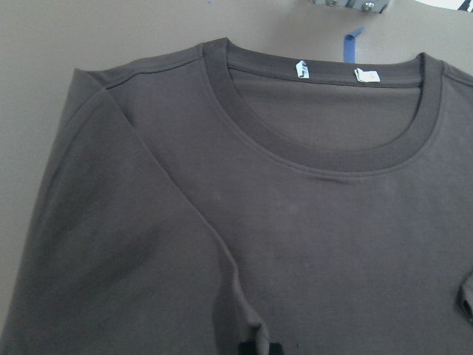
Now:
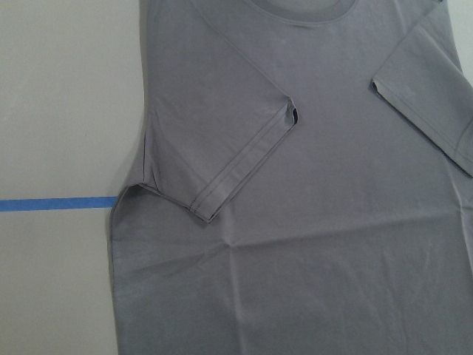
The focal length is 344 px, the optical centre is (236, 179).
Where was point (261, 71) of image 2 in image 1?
[243, 268]
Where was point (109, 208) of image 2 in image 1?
out of view
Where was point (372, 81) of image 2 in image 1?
[461, 294]
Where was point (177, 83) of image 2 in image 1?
[76, 292]
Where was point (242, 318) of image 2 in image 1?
out of view
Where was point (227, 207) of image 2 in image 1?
out of view
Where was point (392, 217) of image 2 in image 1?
out of view
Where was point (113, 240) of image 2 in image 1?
out of view
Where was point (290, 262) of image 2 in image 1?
out of view
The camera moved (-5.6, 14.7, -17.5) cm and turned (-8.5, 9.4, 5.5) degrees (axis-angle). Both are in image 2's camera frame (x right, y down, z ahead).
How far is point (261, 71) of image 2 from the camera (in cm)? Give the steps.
Match in image 1: (243, 268)
Lens distortion: small
Without the rotation = (243, 268) rotated by (8.5, -9.4, -5.5) degrees = (193, 217)
Shift in y = 217 − 71 = 146 px
Pixels from centre = 217 − 179 = 38 px
Depth = (focal length × move down − pixels from centre × move ahead) ÷ shift = (344 × 14.7 − 38 × (-17.5)) ÷ 146 = (5056.8 − (-665)) ÷ 146 = 5721.8 ÷ 146 = 39.2 cm
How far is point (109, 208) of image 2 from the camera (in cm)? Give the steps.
Match in image 1: out of view, so can't triangulate
Depth ≈ 31.6 cm
